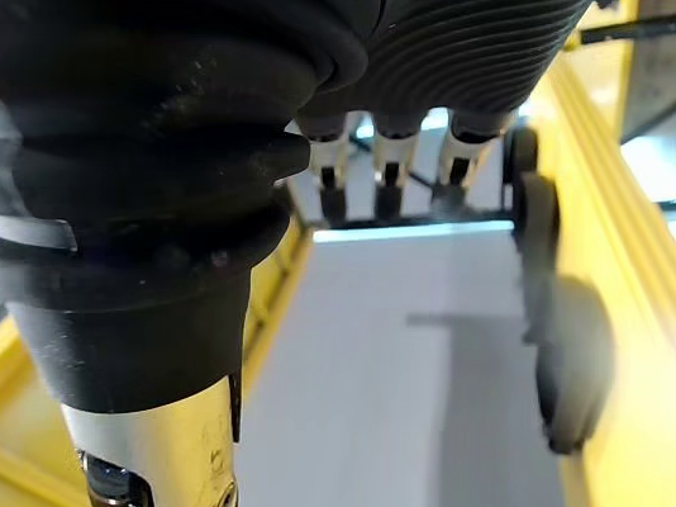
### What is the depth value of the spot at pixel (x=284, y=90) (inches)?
Approx. 2.7 inches.

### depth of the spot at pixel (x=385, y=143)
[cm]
Approx. 14.5 centimeters.

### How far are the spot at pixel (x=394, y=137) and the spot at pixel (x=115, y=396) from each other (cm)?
Approx. 11.5 centimeters.

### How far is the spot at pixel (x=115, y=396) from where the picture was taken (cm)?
Approx. 7.0 centimeters.

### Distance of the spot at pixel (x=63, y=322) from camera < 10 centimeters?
Yes.

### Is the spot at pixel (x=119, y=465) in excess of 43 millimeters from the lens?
Yes.

